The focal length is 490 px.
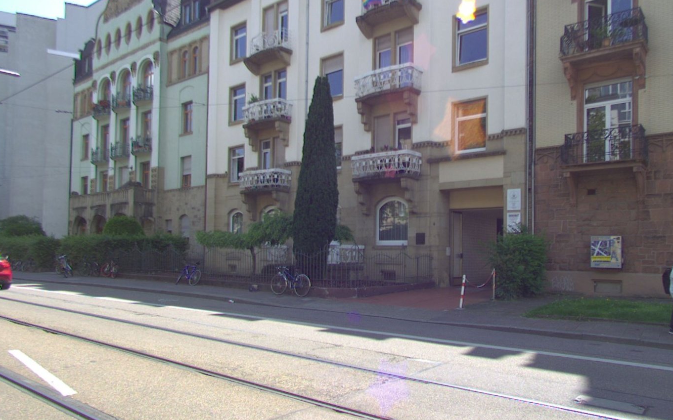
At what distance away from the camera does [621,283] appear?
15.3 meters

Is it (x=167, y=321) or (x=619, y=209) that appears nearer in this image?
(x=167, y=321)

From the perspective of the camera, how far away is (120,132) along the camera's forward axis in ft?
125

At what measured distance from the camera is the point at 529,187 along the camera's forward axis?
17.4 m

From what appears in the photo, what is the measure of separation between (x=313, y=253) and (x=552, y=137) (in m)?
9.26

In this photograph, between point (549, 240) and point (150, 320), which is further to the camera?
point (549, 240)

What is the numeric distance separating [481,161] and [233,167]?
53.5 feet

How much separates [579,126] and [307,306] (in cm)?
1087

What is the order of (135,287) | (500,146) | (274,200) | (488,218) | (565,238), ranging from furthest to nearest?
(274,200), (488,218), (135,287), (500,146), (565,238)

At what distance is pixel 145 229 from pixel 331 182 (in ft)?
69.8

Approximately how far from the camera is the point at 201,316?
1205 centimetres

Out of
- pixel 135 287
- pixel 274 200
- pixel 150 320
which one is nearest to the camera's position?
pixel 150 320

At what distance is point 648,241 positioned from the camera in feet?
48.7

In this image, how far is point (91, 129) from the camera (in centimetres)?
4048

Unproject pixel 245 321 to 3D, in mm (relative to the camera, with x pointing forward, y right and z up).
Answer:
(11284, -2070, -2472)

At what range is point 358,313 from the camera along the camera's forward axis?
13.1 meters

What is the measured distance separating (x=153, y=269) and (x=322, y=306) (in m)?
16.0

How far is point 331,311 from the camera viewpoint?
13627mm

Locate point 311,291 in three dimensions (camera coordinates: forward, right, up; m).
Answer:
(15.90, -0.77, -2.58)

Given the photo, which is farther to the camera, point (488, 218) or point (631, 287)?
point (488, 218)

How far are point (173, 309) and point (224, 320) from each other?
278cm

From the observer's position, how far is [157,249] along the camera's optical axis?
27.7m

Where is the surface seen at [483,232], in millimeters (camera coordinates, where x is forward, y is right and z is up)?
(22869, 6978, -1037)
